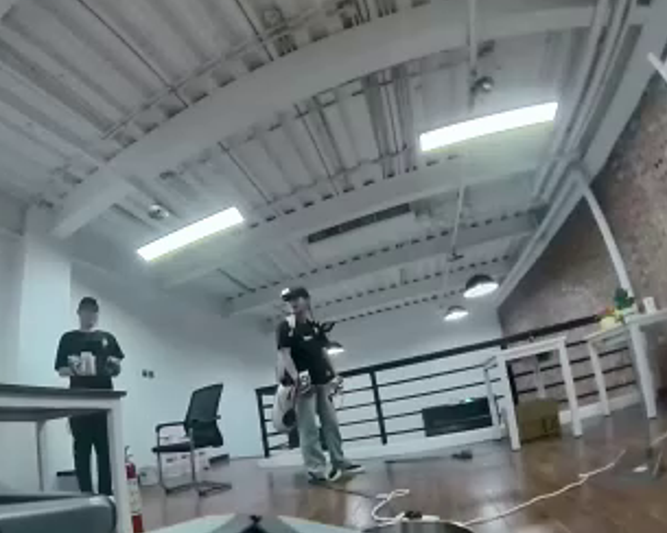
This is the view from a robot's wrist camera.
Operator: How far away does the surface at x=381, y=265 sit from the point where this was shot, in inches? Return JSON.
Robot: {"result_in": 224.0}
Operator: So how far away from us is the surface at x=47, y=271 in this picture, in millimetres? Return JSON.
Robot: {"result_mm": 2467}
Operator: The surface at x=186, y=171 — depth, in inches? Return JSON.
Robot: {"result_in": 121.2}
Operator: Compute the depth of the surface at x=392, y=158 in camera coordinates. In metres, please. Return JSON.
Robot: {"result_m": 3.786}
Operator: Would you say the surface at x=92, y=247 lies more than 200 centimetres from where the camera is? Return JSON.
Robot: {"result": true}
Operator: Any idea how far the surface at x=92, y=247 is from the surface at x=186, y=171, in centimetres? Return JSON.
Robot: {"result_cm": 154.0}
